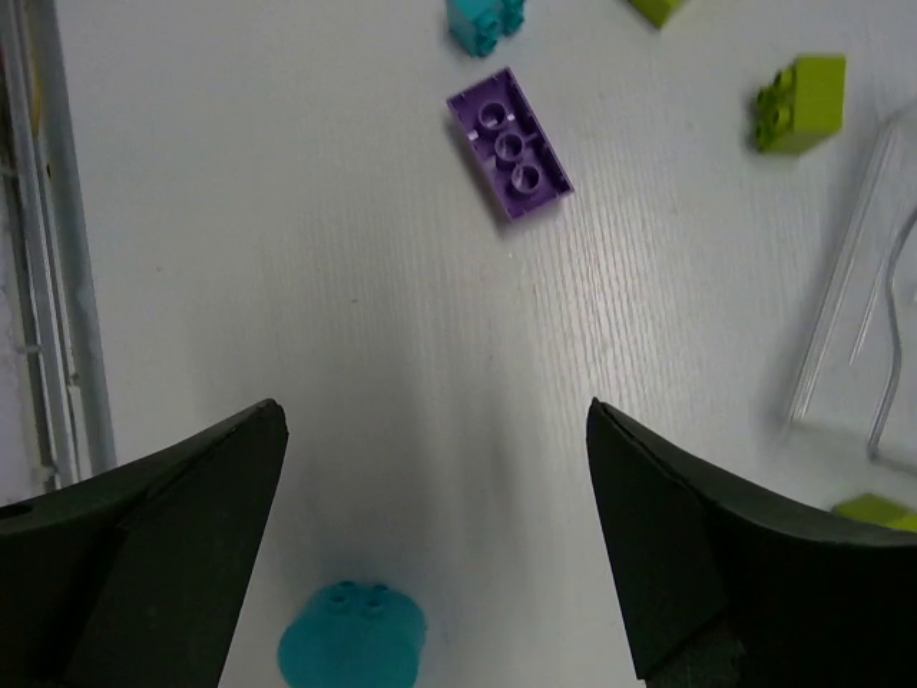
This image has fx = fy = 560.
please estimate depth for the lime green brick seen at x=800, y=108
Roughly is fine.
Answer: I'd say 9 in.
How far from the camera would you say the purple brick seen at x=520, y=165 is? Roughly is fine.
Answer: Roughly 10 in.
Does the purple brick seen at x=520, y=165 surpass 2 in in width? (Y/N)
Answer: N
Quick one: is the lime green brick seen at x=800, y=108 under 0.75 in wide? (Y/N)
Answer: N
